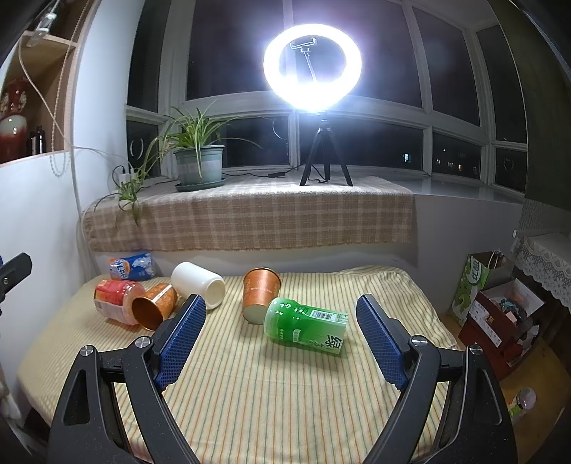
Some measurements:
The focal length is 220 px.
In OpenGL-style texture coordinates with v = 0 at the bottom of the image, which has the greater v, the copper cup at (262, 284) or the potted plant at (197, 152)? The potted plant.
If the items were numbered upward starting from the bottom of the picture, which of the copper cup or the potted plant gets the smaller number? The copper cup.
